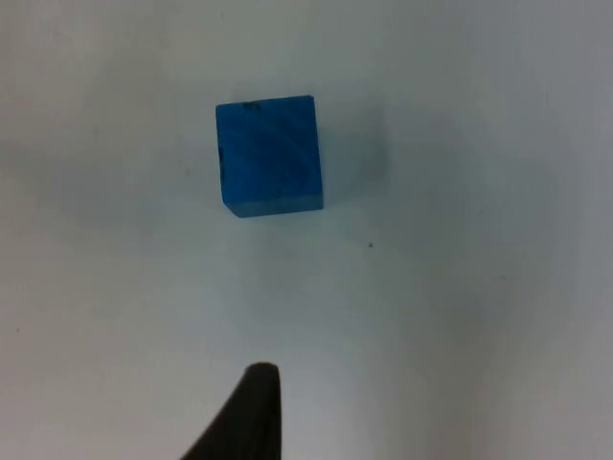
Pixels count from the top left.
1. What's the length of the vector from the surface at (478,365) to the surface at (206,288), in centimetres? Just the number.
15.6
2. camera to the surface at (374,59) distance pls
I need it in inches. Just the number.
13.5
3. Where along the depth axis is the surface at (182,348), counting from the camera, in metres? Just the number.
0.329
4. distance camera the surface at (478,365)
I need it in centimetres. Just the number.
32.0
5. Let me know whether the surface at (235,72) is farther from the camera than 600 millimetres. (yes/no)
no
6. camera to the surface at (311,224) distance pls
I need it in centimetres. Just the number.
33.4
